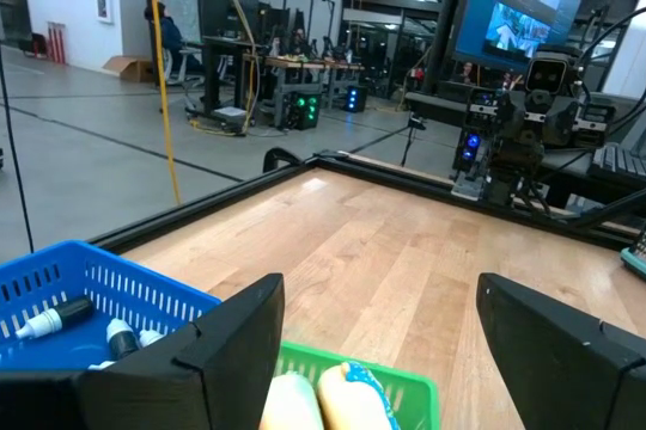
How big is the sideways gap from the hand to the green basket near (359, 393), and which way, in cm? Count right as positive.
-0.3
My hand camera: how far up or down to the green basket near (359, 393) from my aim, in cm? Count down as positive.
+8.5
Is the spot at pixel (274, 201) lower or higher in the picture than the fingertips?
higher
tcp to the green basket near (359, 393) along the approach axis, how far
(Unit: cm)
4.8
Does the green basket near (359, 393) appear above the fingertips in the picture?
no
